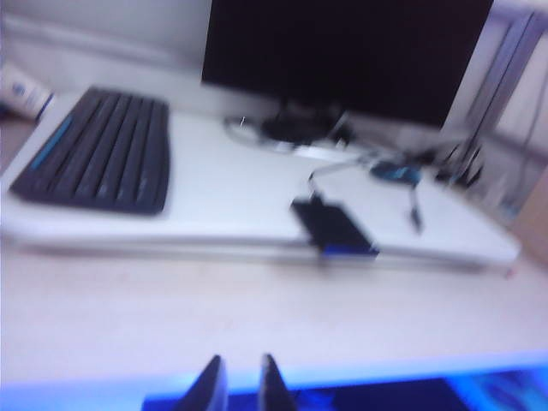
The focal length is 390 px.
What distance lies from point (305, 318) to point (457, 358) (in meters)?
0.183

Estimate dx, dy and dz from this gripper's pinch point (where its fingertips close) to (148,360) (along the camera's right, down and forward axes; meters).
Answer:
(-0.106, 0.096, 0.245)

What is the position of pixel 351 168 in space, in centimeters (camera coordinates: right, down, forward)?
(13.9, -7.6, 77.1)

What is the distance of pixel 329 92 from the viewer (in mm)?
778

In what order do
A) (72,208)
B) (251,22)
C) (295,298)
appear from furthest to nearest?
(251,22) → (295,298) → (72,208)

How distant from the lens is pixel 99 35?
72.8 cm

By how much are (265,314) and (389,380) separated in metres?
0.154

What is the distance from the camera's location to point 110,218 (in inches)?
15.86

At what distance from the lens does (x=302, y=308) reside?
452mm

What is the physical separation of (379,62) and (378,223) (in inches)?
14.73

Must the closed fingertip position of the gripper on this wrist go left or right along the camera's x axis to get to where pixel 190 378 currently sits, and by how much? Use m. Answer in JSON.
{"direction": "left", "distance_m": 0.069}

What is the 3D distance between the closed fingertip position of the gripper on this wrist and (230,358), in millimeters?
293

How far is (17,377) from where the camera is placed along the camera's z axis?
0.296 metres

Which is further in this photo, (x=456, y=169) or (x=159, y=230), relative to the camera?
(x=456, y=169)

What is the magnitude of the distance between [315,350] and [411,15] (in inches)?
25.59

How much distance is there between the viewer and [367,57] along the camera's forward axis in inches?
30.01

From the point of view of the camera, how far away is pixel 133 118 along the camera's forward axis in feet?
2.067

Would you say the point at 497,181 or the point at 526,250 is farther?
the point at 497,181

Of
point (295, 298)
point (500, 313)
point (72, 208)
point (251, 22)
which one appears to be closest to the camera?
point (72, 208)

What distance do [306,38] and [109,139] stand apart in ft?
1.326

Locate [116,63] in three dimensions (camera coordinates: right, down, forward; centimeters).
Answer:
(-31.3, -27.2, 74.5)

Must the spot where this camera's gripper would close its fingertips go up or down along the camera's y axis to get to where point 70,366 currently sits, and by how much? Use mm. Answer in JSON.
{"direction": "down", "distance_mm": 92}

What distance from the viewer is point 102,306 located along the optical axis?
37.7 centimetres

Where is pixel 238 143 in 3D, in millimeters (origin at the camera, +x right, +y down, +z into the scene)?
(-81, -119, 729)

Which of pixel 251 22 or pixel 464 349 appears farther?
pixel 251 22

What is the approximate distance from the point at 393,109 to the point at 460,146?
0.314m

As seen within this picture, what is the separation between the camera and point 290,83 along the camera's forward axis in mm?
752
